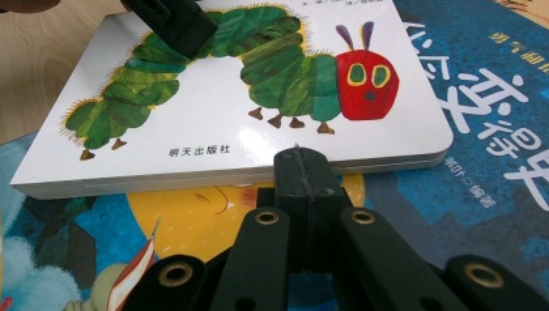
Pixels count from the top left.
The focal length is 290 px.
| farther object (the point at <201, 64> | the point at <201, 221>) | The point at <201, 64> |
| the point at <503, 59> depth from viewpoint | 13.4 cm |
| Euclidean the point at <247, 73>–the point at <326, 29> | 4.9 cm |
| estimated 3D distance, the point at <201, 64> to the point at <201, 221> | 7.5 cm |
